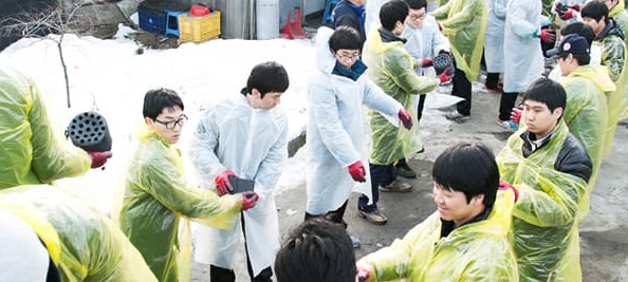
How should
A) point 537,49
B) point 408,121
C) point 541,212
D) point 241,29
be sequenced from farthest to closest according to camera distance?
point 241,29 → point 537,49 → point 408,121 → point 541,212

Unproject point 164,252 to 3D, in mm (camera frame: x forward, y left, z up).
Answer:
(3182, 793, -594)

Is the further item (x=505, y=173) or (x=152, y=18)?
(x=152, y=18)

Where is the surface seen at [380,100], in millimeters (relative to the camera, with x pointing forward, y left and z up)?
(4445, -489, 297)

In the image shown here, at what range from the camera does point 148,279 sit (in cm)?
228

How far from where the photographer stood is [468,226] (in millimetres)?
2116

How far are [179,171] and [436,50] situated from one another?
334 cm

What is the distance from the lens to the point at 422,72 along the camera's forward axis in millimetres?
5632

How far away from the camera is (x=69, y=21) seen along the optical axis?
687 cm

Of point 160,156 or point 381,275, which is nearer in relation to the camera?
point 381,275

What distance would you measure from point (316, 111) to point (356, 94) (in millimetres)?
324

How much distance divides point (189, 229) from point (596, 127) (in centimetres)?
247

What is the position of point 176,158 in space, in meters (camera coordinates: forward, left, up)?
(3.03, 0.70, -0.09)

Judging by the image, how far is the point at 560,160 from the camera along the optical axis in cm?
293

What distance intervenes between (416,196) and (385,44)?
1.44 meters

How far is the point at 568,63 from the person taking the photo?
13.3 feet

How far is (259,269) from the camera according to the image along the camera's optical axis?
144 inches

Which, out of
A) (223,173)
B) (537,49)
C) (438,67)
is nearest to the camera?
(223,173)

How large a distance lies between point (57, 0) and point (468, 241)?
7182 mm

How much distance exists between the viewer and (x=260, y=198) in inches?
139

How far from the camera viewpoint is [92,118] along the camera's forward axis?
2.82 meters

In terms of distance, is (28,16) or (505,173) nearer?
(505,173)

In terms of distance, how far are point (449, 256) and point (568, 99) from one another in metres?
1.94
